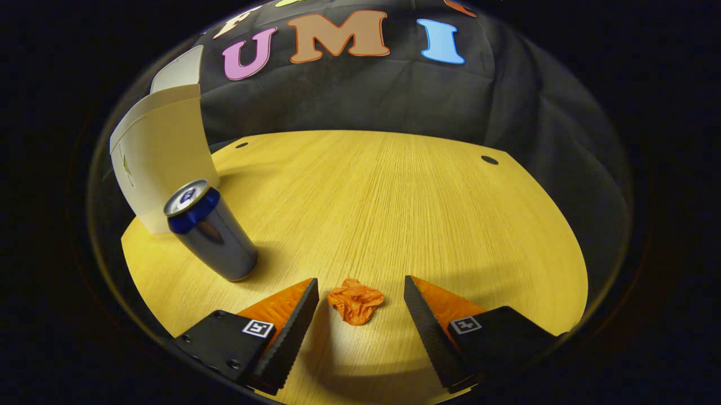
Tell me if the crumpled orange paper at (x=356, y=301) is beyond 20 cm from the camera.
A) No B) Yes
Answer:
A)
camera-to-point at (x=315, y=86) minus camera-to-wooden desktop at (x=394, y=202)?
A) 22 cm B) 32 cm
Answer:
A)
Which sits further from the lens, the point at (x=225, y=169) or the point at (x=284, y=274)?
A) the point at (x=225, y=169) B) the point at (x=284, y=274)
Answer:
A)
Estimate depth: the point at (x=489, y=220).
A) 11 cm B) 50 cm C) 23 cm
Answer:
C)
please estimate depth for the point at (x=287, y=247)
A) 21 cm B) 5 cm C) 2 cm D) 10 cm
Answer:
A)
Please estimate how far the crumpled orange paper at (x=356, y=301) lies from the wooden desktop at (x=394, y=202).
A) 17 cm B) 37 cm
Answer:
A)
what is distance of the point at (x=276, y=279) to the camera
A) 4 cm B) 36 cm C) 17 cm D) 9 cm
Answer:
C)
